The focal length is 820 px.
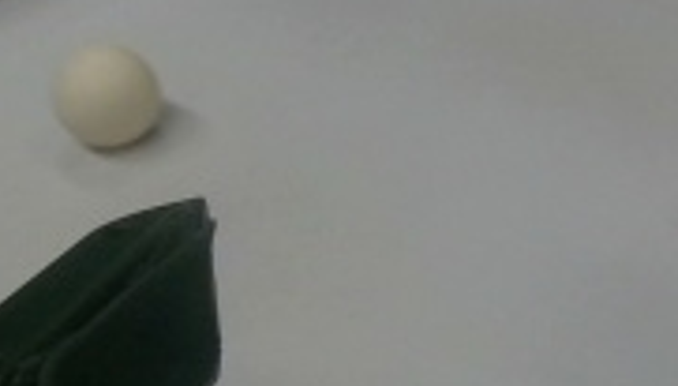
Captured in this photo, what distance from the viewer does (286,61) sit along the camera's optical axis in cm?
39.0

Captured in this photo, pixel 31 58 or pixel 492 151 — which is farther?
pixel 31 58

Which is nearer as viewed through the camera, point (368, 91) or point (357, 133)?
point (357, 133)

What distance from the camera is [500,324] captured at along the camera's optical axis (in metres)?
0.250

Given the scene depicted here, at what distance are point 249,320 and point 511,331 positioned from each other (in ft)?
0.272

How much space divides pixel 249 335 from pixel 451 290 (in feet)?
0.214

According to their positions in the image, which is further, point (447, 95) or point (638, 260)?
point (447, 95)

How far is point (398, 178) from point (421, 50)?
9.6 centimetres

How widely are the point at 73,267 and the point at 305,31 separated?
346 millimetres

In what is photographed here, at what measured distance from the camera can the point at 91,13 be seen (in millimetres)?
447

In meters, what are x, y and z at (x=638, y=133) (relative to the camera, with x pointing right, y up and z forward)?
(0.121, 0.024, 0.316)

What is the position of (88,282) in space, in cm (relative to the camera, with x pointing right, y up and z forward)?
(-2.0, -0.7, 7.2)

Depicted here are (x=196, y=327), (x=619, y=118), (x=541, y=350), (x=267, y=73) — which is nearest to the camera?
(x=196, y=327)

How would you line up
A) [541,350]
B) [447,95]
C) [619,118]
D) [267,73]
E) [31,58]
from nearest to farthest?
[541,350]
[619,118]
[447,95]
[267,73]
[31,58]

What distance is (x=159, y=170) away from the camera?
0.335 metres

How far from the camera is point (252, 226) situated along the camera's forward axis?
30.2 cm

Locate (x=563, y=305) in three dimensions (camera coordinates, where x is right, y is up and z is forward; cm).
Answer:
(7.2, -3.6, 25.2)

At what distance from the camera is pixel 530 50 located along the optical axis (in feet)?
1.229

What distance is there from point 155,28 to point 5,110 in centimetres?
8.4

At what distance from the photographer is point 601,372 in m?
0.230

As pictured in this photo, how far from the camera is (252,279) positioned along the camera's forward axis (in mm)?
281

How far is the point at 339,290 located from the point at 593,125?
131 millimetres

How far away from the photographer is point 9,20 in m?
0.450
